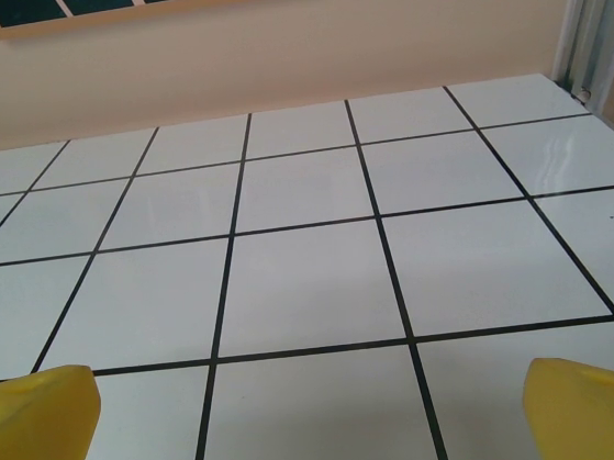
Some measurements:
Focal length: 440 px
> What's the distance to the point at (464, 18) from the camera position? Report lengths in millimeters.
426 millimeters.
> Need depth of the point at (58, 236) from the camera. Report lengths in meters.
0.324 meters.
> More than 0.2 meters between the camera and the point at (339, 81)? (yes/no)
Yes.
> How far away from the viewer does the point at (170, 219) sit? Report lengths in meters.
0.323 meters.
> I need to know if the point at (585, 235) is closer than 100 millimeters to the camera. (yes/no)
No.
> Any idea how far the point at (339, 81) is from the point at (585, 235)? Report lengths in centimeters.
28.9 centimeters.
